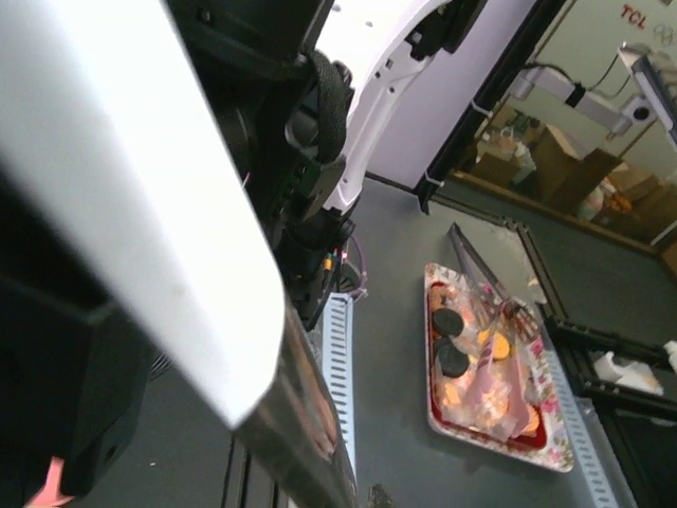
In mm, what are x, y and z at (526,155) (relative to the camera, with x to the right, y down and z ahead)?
(1298, -683, 3124)

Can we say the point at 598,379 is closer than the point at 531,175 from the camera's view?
Yes

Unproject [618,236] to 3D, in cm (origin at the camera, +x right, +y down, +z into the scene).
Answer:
(211.2, -13.2, 336.4)

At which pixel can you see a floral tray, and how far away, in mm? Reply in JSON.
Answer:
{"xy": [552, 422], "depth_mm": 606}

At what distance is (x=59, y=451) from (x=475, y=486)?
53.4 cm

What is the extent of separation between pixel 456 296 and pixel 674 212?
343.5 cm

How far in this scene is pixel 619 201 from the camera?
320.9 centimetres

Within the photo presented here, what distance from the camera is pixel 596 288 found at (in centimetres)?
269.6

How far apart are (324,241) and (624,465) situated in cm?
52.6

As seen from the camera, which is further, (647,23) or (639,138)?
(639,138)

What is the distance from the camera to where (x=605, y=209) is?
3.244 metres

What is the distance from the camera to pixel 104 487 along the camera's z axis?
0.378m

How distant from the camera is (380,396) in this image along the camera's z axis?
1.783ft

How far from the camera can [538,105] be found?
293.9cm

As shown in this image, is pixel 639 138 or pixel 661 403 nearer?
pixel 661 403

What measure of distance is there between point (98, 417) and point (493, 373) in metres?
0.587

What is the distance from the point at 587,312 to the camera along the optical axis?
2.461 meters

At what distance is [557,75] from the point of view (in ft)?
2.377
